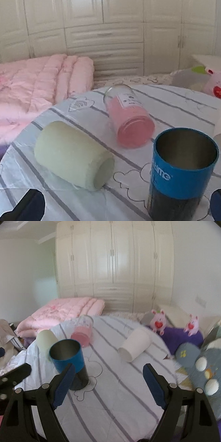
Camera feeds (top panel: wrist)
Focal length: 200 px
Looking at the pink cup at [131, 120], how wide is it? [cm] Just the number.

6.3

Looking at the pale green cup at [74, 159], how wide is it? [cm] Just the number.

7.1

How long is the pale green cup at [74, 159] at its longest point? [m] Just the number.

0.118

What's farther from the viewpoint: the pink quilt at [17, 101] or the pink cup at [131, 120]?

pink quilt

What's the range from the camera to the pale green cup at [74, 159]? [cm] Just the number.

25.2

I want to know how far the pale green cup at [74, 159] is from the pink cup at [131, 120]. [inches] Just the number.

4.4

